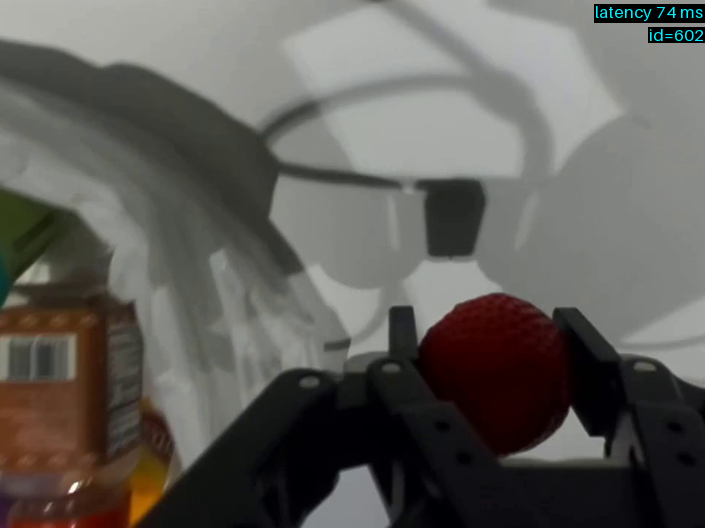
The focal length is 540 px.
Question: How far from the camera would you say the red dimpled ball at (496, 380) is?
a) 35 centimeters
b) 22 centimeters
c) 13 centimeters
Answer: c) 13 centimeters

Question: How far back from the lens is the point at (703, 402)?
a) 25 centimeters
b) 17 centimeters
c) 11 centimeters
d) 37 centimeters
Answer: c) 11 centimeters

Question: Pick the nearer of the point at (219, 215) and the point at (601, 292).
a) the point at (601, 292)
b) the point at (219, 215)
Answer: b) the point at (219, 215)

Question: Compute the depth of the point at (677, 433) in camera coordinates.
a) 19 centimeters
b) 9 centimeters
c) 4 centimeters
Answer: b) 9 centimeters

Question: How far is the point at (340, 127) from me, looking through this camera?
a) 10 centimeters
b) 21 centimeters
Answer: b) 21 centimeters

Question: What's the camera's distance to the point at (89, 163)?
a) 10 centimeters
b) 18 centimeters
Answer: b) 18 centimeters

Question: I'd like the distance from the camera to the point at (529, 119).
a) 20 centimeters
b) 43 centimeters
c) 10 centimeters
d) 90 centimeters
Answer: a) 20 centimeters

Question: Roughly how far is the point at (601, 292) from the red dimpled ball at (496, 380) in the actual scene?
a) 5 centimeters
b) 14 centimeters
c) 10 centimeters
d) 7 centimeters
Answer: b) 14 centimeters

